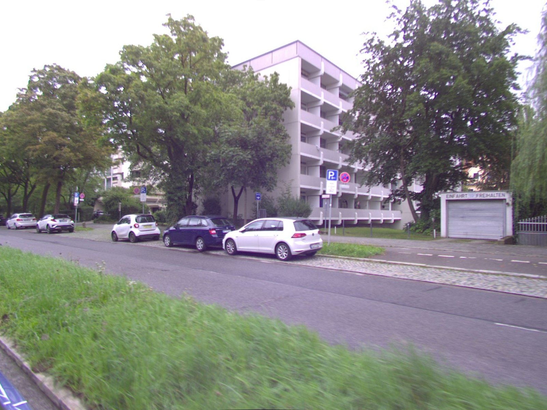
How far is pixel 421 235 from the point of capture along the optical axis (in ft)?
71.3

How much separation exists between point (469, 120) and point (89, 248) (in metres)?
21.1

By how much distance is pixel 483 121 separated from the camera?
65.8 ft

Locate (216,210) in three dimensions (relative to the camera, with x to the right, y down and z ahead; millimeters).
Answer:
(-5353, 544, 31991)

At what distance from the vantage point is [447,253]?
506 inches

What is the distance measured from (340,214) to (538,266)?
2304 centimetres

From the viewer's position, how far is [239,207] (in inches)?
1251

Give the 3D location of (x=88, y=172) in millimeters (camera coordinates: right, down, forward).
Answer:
(-23885, -4054, 43299)

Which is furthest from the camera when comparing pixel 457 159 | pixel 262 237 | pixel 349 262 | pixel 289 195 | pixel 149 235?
pixel 289 195

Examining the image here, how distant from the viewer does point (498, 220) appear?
19321 millimetres

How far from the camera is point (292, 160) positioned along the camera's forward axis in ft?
91.9

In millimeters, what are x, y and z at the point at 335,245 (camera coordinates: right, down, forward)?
(2516, 1595, 13897)

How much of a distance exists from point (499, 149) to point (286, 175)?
47.8 feet

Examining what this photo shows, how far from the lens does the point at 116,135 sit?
18.9 metres

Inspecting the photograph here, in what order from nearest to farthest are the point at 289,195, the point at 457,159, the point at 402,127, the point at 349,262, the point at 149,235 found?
1. the point at 349,262
2. the point at 149,235
3. the point at 457,159
4. the point at 402,127
5. the point at 289,195

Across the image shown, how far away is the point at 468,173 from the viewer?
2370 cm

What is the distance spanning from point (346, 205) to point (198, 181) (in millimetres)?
15498

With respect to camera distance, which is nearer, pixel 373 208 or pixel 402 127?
pixel 402 127

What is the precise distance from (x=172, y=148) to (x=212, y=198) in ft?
37.6

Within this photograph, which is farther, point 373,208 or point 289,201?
point 373,208

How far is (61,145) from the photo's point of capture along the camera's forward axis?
31.4 meters

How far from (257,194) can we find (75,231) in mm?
16296
